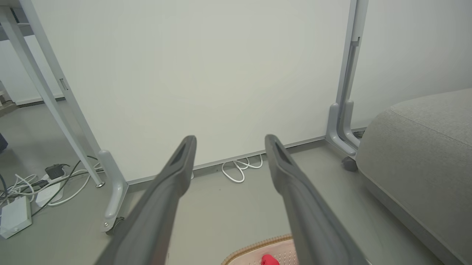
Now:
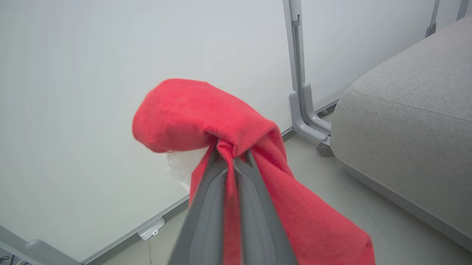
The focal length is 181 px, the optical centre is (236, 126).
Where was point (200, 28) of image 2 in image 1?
[273, 29]
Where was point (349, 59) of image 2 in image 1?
[399, 90]
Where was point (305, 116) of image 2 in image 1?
[340, 131]
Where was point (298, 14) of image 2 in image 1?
[358, 36]
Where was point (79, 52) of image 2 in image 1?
[186, 26]
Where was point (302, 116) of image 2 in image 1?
[337, 129]
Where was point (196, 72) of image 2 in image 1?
[259, 63]
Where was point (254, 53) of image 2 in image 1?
[310, 60]
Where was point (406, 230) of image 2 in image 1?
[404, 248]
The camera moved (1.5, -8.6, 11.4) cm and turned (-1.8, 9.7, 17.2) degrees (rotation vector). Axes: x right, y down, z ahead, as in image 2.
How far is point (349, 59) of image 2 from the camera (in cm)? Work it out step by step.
Match in image 1: (399, 90)
Lens distortion: too large to triangulate
Depth by eye ≈ 82.4 cm
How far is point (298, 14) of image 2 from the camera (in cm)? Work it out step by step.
Match in image 1: (358, 36)
Lens distortion: small
Corrected for the turn = (358, 36) rotated by (1.8, -9.7, -17.2) degrees = (290, 10)
Disparity in x = 290 - 298 = -8 px, too small to triangulate
Depth by eye ≈ 60.9 cm
